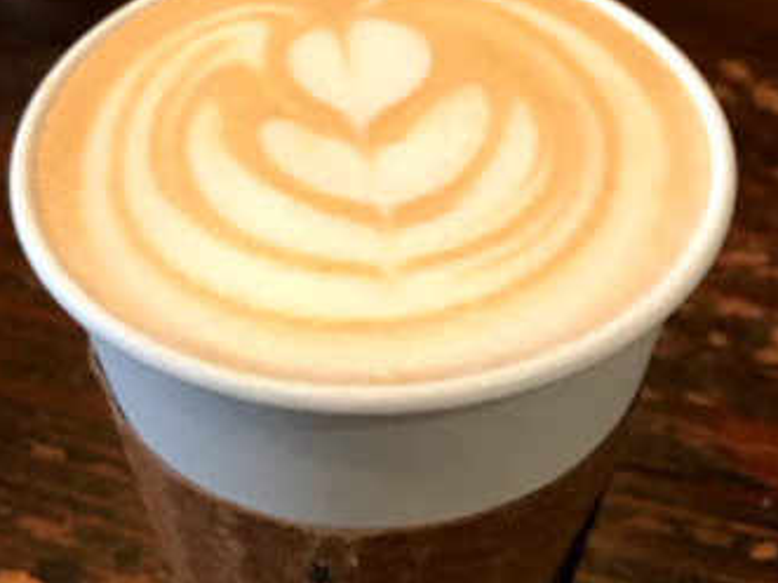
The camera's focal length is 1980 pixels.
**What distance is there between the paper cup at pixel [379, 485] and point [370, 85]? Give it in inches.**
2.5 in or so.

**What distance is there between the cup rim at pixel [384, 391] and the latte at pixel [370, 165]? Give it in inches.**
1.8 in or so.

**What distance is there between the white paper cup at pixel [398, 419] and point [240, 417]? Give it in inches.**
0.8 in or so.

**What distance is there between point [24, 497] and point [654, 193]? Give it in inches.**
6.2 in or so.

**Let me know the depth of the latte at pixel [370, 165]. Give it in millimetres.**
The latte at pixel [370, 165] sits about 282 mm away.

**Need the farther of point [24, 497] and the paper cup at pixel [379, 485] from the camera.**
Probably point [24, 497].

